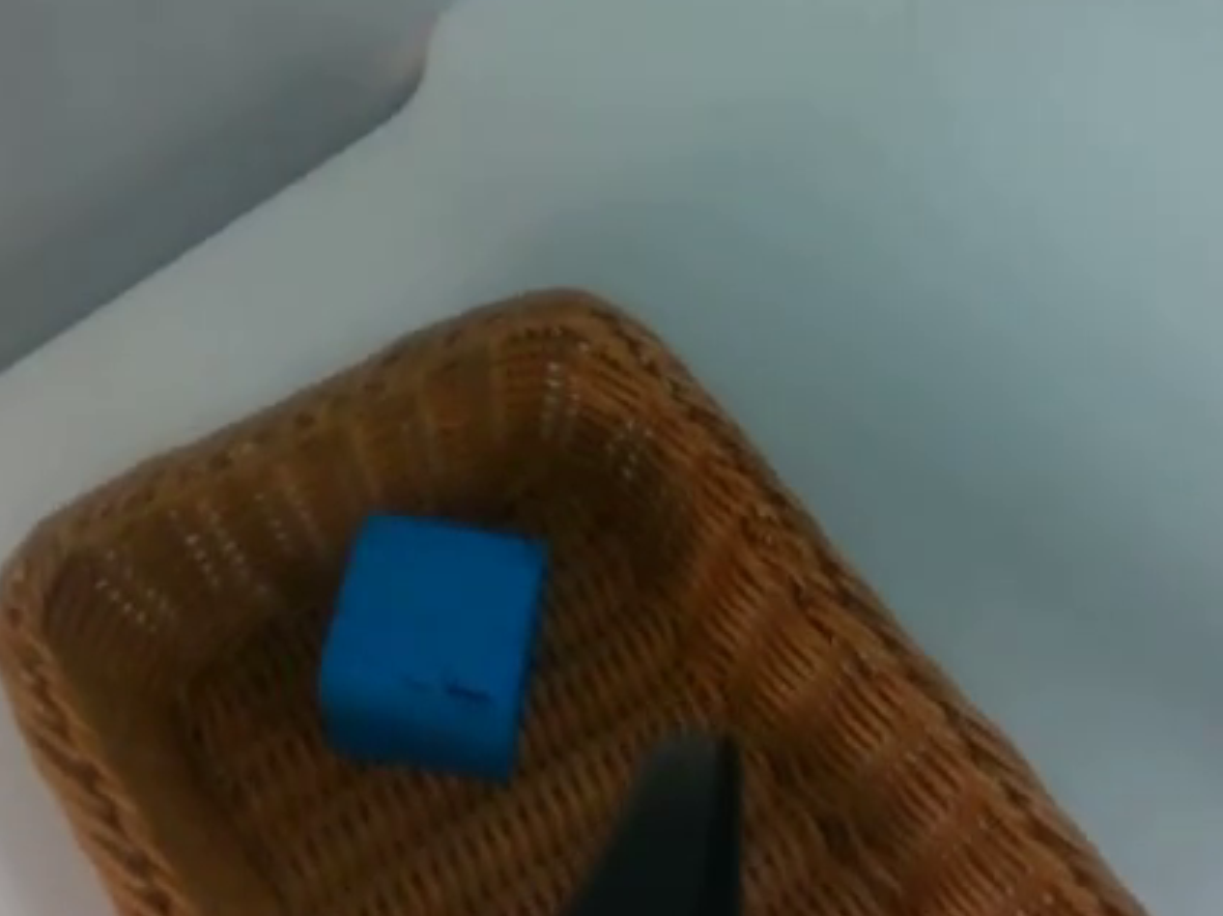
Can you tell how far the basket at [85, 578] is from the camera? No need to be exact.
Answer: Approximately 46 cm
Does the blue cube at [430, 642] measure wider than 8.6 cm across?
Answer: No
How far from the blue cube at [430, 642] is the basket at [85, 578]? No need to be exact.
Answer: Approximately 9 cm
